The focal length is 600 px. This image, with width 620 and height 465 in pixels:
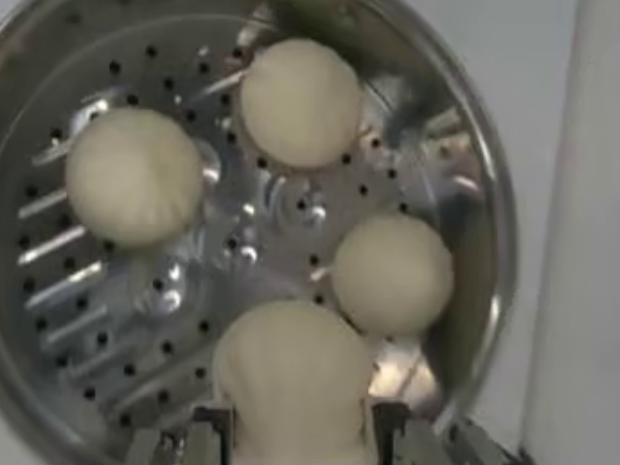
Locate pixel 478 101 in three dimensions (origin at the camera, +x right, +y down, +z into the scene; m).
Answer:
(0.093, -0.072, 0.342)

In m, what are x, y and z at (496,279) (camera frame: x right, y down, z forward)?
(0.101, 0.026, 0.329)

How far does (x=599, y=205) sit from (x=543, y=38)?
17.0cm

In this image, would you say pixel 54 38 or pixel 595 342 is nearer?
pixel 54 38

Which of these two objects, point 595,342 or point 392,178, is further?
point 595,342

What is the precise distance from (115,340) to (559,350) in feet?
1.411

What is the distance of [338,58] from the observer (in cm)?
35.1

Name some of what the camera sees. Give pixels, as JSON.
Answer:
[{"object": "held baozi", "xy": [295, 377]}]

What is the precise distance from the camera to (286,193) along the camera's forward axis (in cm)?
37.0

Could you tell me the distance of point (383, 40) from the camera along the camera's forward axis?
34.8cm

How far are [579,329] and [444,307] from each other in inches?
11.27

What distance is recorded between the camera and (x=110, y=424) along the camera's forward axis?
0.309 m

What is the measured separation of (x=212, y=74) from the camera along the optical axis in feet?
1.207

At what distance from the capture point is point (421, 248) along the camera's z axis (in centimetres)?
34.7

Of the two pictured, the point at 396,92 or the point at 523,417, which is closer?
the point at 396,92

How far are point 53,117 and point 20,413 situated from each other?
161 mm

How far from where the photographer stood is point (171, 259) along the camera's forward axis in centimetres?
34.0

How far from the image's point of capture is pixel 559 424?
562 millimetres
